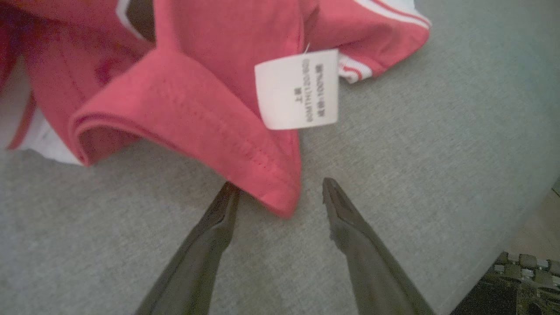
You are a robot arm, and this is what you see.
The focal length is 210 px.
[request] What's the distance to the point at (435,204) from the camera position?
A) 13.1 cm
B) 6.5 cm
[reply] A
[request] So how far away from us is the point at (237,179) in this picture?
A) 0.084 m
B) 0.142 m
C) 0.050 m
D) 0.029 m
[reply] A
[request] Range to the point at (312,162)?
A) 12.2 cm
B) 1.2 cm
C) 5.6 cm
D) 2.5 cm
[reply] A
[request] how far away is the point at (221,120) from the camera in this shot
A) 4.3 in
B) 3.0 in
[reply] B
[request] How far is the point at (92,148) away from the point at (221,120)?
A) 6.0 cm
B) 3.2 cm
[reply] A
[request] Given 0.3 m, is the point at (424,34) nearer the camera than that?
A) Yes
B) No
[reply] A
